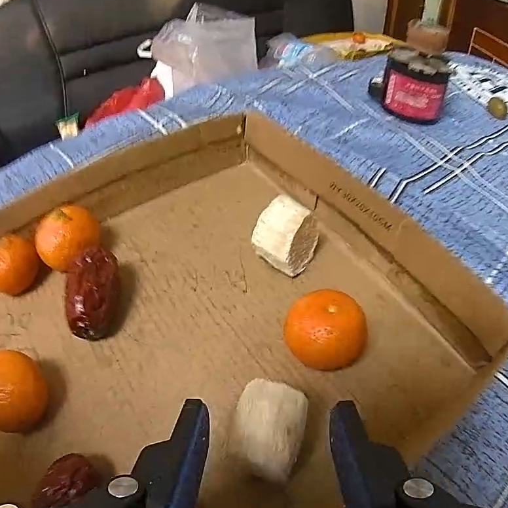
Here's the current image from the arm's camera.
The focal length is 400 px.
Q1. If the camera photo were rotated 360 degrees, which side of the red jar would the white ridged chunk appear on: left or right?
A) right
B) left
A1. B

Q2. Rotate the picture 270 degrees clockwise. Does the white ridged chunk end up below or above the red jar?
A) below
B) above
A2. A

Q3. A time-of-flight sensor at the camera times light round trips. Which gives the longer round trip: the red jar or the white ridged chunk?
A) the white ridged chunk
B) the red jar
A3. B

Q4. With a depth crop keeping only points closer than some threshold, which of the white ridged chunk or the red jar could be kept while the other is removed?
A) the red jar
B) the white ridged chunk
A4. B

